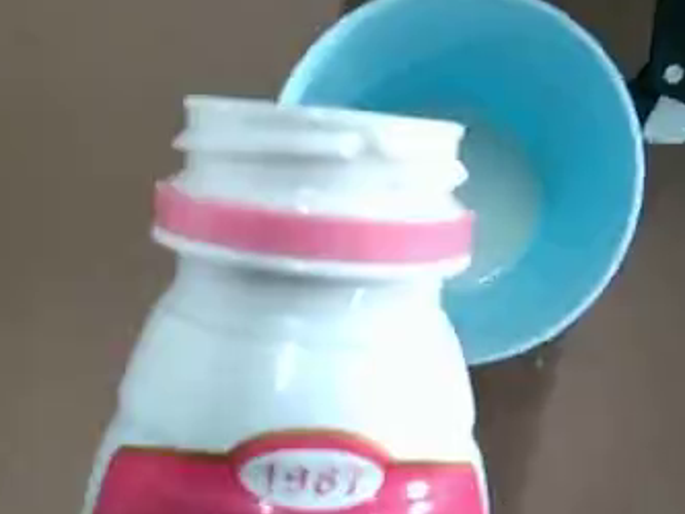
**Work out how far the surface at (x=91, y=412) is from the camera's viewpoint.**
Its depth is about 25.5 cm.

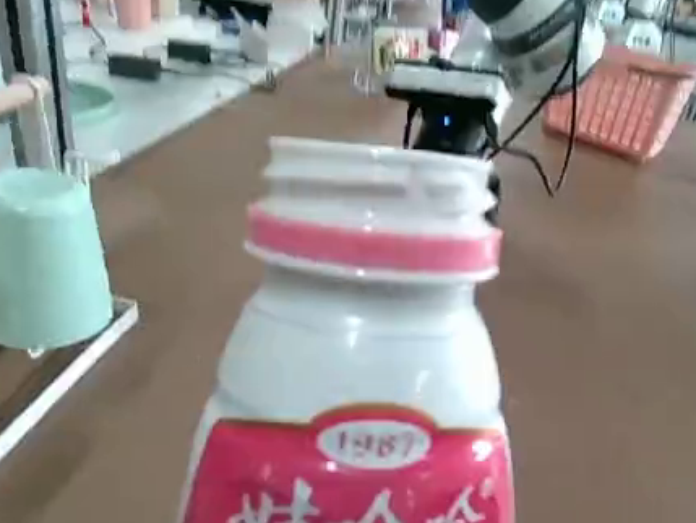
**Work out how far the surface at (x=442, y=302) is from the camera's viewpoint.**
Its depth is about 8.8 cm.

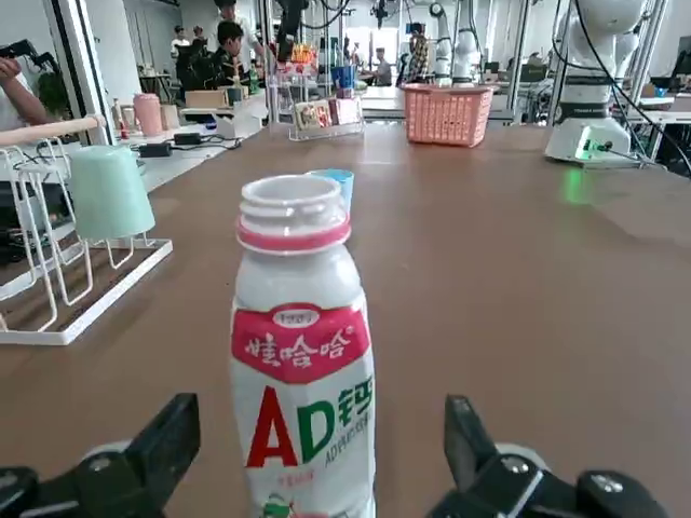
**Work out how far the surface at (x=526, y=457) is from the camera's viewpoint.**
Its depth is about 9.8 cm.

